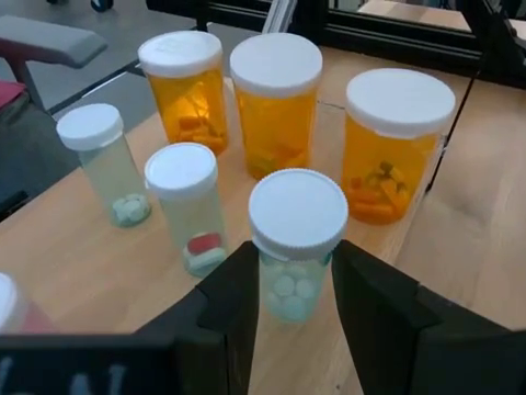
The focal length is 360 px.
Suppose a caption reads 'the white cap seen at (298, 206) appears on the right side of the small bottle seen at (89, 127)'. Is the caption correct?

yes

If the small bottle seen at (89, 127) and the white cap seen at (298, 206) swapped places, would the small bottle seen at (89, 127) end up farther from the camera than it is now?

no

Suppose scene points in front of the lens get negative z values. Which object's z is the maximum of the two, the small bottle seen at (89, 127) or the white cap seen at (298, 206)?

the white cap

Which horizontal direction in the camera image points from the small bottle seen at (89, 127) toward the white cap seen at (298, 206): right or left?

right

